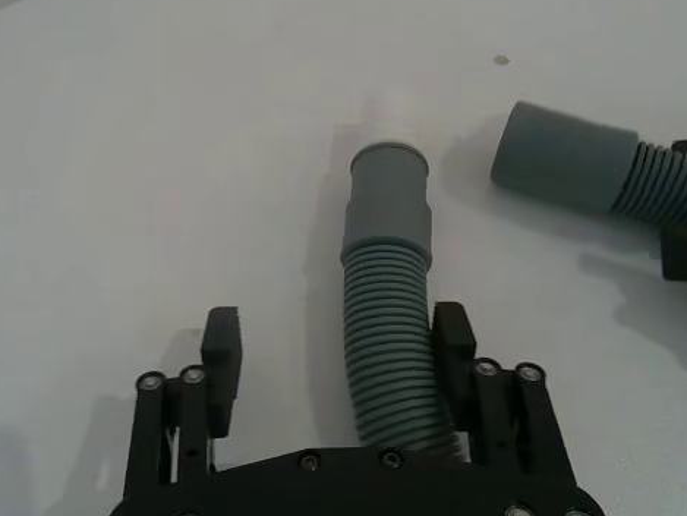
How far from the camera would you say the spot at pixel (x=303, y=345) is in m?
Around 0.145 m.

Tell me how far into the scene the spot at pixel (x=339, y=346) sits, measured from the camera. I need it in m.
Around 0.147 m.

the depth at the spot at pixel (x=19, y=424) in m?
Around 0.128 m.

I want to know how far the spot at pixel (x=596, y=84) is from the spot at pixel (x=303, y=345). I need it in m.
Around 0.146 m.

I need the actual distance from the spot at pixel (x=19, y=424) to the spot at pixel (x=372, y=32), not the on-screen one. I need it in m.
Around 0.166 m.

